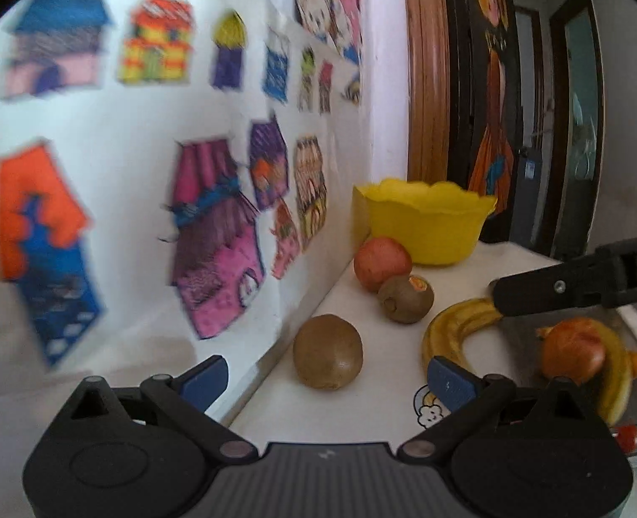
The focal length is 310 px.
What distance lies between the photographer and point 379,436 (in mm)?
190

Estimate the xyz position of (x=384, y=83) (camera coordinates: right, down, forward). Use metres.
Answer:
(0.120, -0.331, 0.509)

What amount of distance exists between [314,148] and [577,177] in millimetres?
2429

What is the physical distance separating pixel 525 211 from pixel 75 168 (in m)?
2.074

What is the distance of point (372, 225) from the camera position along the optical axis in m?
0.460

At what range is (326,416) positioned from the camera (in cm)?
20.8

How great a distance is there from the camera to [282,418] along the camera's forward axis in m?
0.206

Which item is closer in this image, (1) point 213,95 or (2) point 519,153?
(1) point 213,95

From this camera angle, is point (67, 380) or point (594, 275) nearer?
point (67, 380)

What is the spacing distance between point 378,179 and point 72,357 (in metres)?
0.569

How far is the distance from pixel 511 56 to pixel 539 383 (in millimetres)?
1377

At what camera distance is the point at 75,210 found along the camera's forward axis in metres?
0.092

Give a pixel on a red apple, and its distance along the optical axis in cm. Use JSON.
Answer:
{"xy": [381, 265], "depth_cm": 34.4}

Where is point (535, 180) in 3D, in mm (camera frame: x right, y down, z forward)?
(1349, -521, 1570)

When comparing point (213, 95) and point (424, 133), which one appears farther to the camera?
point (424, 133)

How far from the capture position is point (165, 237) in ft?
0.456

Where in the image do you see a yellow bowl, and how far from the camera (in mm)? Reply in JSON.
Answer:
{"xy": [426, 227], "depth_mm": 390}

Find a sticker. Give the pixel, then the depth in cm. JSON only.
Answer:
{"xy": [430, 415], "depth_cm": 20.3}

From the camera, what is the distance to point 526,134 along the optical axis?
1.859m

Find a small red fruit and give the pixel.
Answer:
[628, 437]

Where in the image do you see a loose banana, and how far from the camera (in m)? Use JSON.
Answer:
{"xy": [456, 330], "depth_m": 0.257}

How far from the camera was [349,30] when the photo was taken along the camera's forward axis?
1.161 feet
